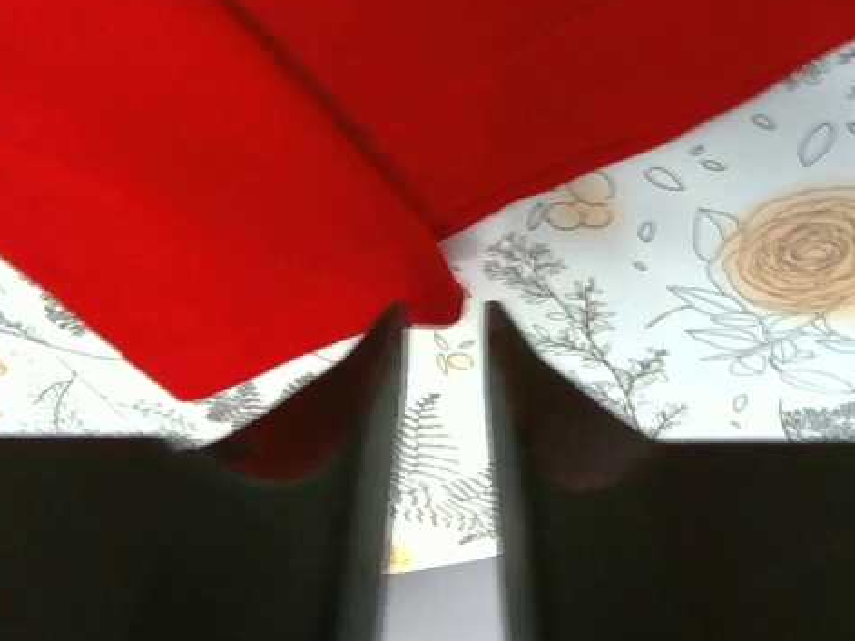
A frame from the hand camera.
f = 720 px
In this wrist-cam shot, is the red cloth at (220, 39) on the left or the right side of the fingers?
left
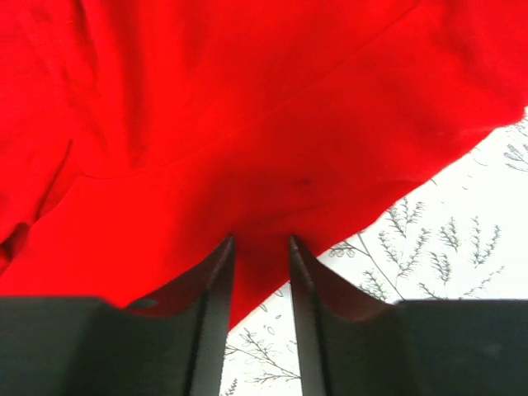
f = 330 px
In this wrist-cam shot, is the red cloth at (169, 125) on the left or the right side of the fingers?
left
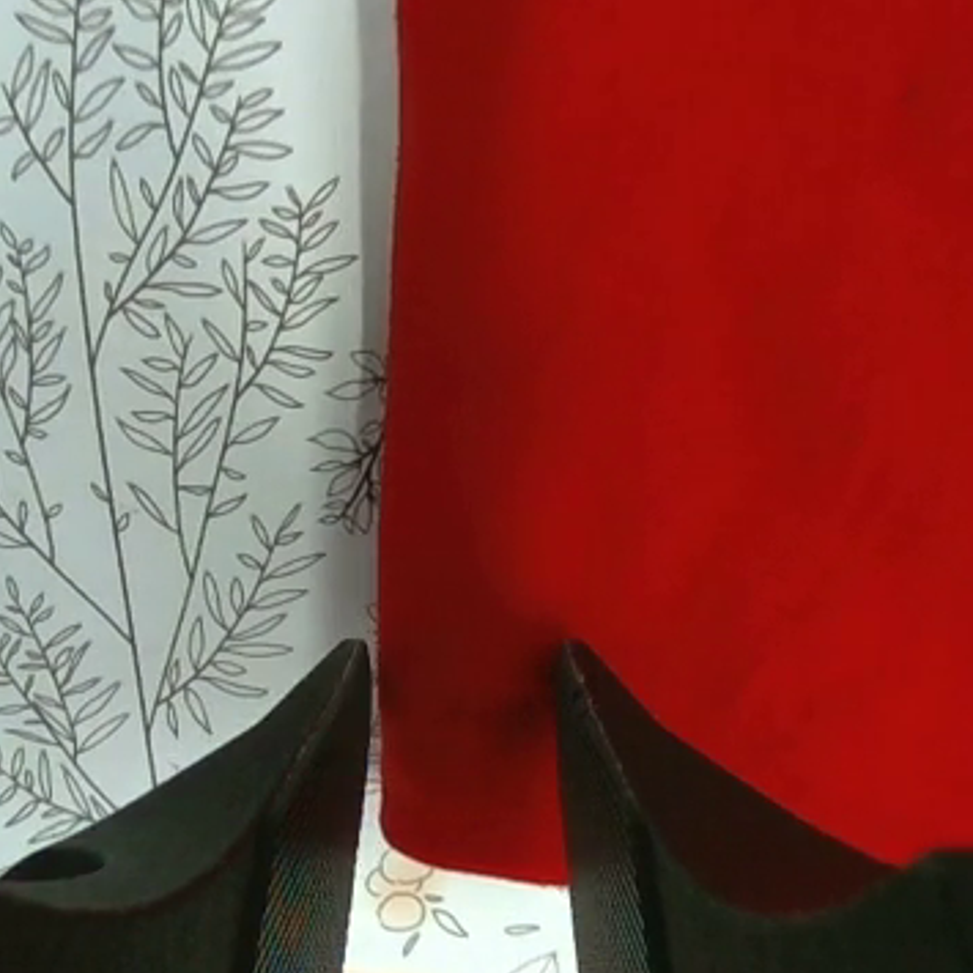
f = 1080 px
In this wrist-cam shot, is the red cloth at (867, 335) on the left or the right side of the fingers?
right
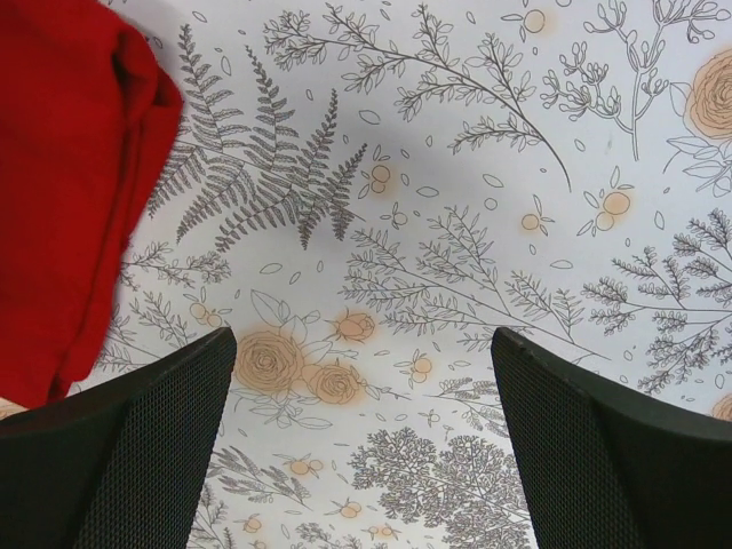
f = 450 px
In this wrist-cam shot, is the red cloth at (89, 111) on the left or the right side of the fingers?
left
